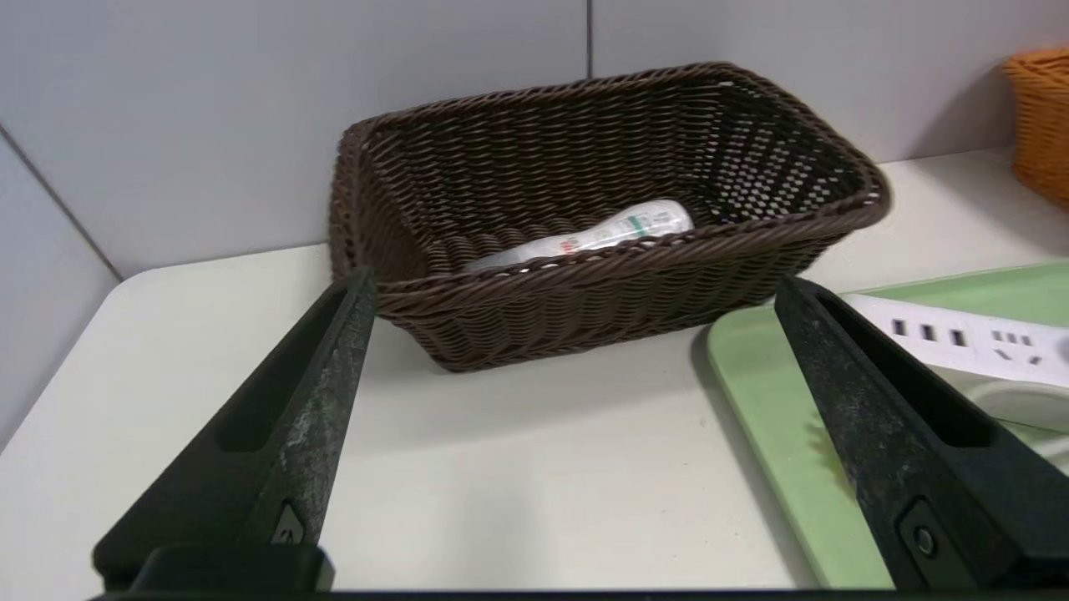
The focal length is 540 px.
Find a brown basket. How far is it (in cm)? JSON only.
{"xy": [488, 172], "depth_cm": 40.7}
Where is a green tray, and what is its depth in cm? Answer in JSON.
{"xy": [1022, 293], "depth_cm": 34.4}
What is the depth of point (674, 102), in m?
0.40
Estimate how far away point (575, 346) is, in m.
0.34
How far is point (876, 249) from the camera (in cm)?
39.4
